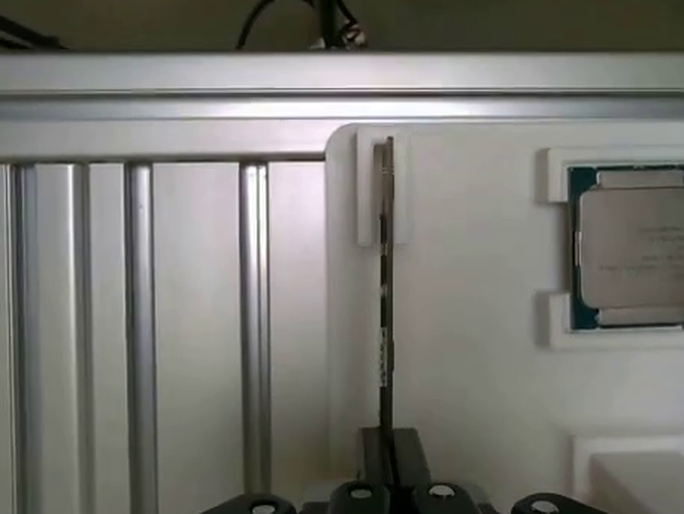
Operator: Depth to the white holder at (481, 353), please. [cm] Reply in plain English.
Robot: Measured from the camera, the white holder at (481, 353) is 19.8 centimeters away.
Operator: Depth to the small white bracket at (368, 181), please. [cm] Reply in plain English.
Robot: Measured from the camera, the small white bracket at (368, 181) is 18.3 centimeters away.
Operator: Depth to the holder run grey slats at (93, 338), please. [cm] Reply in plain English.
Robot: Measured from the camera, the holder run grey slats at (93, 338) is 20.5 centimeters away.
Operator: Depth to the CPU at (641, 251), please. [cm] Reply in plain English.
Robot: Measured from the camera, the CPU at (641, 251) is 18.4 centimeters away.
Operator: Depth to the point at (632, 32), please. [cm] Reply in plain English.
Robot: Measured from the camera, the point at (632, 32) is 104.6 centimeters away.
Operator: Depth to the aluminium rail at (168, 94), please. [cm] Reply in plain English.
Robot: Measured from the camera, the aluminium rail at (168, 94) is 20.1 centimeters away.
